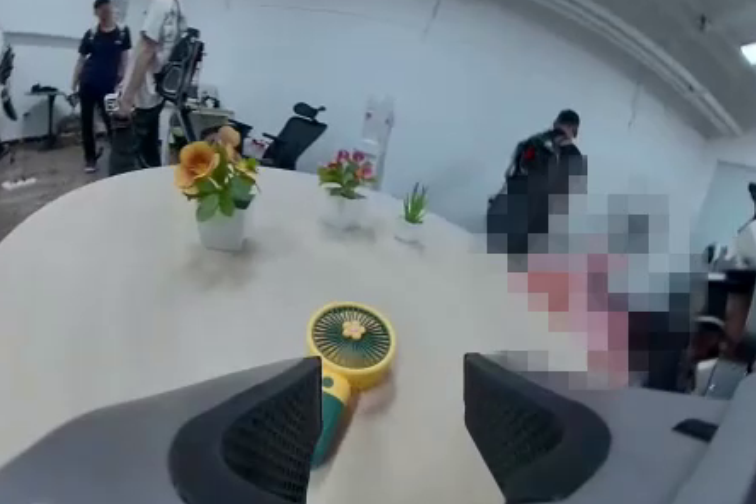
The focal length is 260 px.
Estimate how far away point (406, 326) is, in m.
0.315
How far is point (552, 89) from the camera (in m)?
2.358
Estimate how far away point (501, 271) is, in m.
0.597
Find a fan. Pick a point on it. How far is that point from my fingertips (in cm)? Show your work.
Where the fingertips would meet: at (409, 351), depth: about 11.0 cm
Fan: at (351, 337), depth: about 21.1 cm
Forward = object depth - fingertip depth = 21.1 - 11.0 = 10.1 cm
Right of the fingertips: about -4.2 cm
Down from the fingertips: about 3.7 cm
Distance = sqrt(forward^2 + right^2 + down^2) = sqrt(10.1^2 + (-4.2)^2 + 3.7^2) = 11.5 cm
